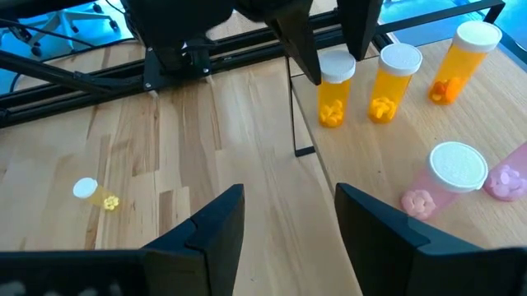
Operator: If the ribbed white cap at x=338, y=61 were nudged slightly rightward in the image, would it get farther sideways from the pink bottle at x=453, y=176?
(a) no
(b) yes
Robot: a
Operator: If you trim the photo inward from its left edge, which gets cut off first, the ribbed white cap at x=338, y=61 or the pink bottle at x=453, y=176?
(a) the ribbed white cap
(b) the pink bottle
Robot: a
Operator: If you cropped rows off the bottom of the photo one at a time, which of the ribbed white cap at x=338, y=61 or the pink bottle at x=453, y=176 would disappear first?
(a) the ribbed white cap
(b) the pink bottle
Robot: b
